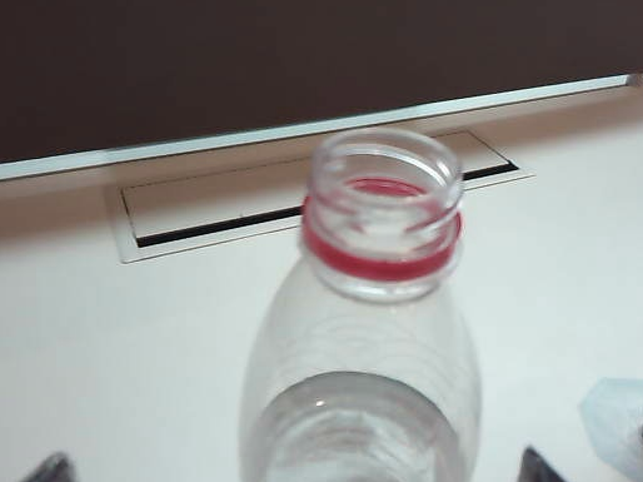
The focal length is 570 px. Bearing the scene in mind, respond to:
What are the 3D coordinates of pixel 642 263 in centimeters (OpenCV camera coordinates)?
(26.4, 1.9, 45.7)

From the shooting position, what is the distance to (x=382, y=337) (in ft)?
1.258

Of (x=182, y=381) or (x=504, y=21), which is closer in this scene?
(x=182, y=381)

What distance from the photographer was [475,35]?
2.025 feet

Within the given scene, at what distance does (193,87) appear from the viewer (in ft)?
1.758

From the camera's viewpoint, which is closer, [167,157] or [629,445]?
[629,445]

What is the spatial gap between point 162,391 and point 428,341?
173 millimetres

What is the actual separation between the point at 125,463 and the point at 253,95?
36.9cm

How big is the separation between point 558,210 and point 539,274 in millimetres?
105

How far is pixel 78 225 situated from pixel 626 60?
27.06 inches

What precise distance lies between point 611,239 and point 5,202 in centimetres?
52.3

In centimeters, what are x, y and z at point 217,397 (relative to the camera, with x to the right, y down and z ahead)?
(-6.2, 9.3, 34.1)

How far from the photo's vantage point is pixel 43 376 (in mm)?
352

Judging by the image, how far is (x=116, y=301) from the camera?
0.407m

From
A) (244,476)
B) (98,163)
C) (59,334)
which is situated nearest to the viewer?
(244,476)

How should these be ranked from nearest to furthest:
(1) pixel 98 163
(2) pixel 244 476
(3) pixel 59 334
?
(2) pixel 244 476 → (3) pixel 59 334 → (1) pixel 98 163

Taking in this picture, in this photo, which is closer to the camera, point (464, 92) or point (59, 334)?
point (59, 334)

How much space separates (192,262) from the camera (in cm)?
44.4

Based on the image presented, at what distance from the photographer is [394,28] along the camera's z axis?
57.3 cm

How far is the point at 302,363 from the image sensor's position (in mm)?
363

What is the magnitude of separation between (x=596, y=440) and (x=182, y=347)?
0.258 metres

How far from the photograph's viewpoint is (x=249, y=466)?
0.305 m

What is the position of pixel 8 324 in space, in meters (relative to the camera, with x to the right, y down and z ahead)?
(-0.206, 0.055, 0.386)
